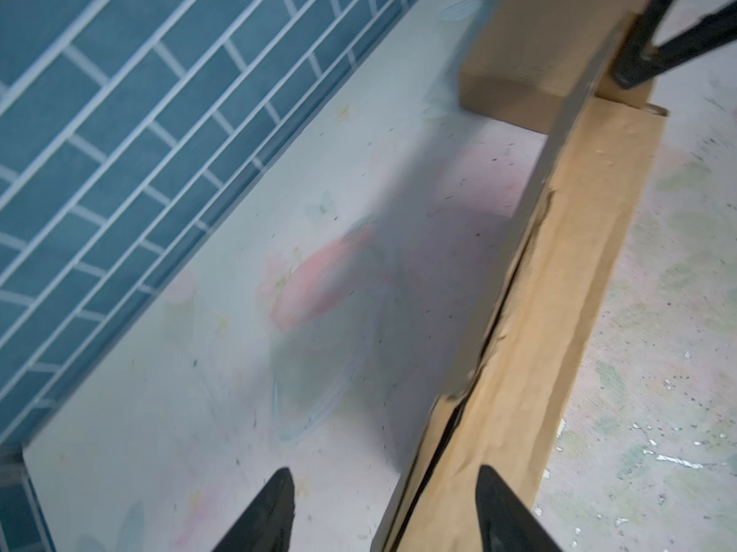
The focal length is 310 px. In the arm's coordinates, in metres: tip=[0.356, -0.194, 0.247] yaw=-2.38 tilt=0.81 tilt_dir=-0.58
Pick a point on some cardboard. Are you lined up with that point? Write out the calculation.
Cardboard: at (529, 54)
Going straight down, the gripper lands at: (433, 431)
Gap right in the image ≈ 0.131 m
Gap up in the image ≈ 0.370 m
Image right, in the arm's axes = (cos(yaw), sin(yaw)) = (cos(-2.38), sin(-2.38)) = (-0.724, -0.690)
Image up, in the arm's axes = (-sin(yaw), cos(yaw)) = (0.690, -0.724)
Move = gap right × image right + gap up × image up = 0.131 × (-0.724, -0.690) + 0.370 × (0.690, -0.724) = (0.160, -0.358) m
Goal = tip + move = (0.356, -0.194) + (0.160, -0.358) = (0.516, -0.552) m
Length of the move = √(0.160² + (-0.358)²) = 0.392 m
Lined up (within 0.02 m)? 0.392 ≥ 0.02, so no
